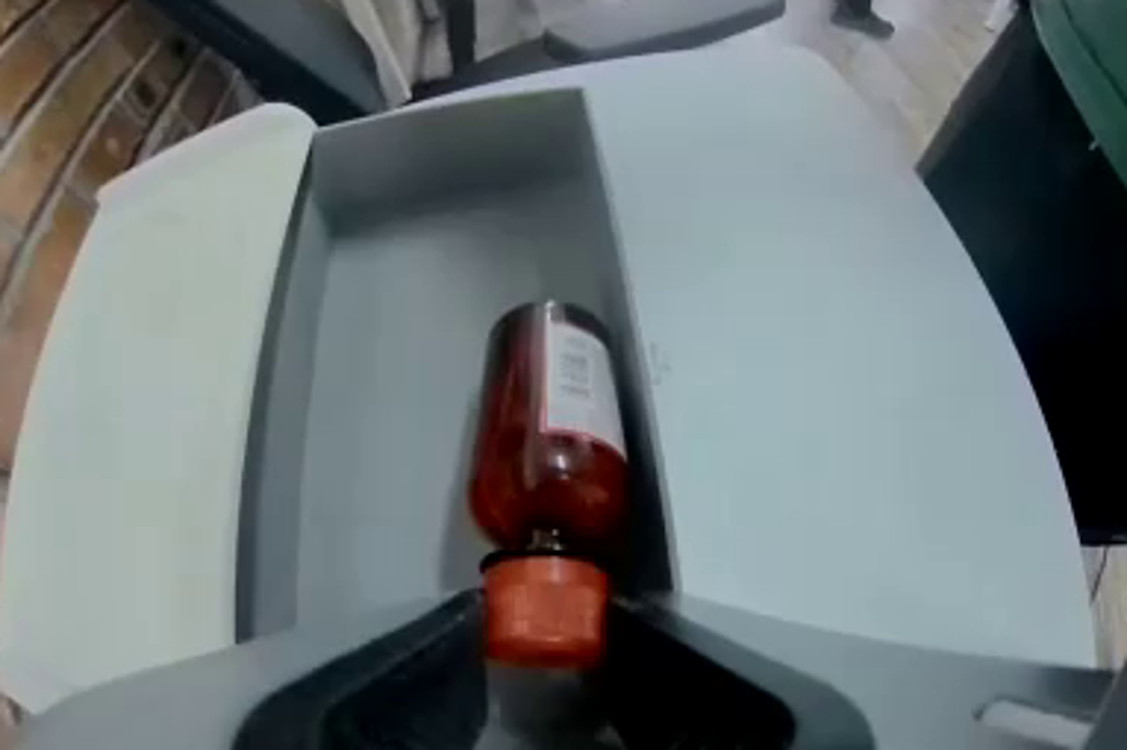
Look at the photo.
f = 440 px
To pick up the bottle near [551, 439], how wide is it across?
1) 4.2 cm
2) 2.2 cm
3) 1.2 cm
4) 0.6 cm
1

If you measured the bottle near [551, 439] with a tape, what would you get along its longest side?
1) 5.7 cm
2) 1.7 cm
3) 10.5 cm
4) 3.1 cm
3

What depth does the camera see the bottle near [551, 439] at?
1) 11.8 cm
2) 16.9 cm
1

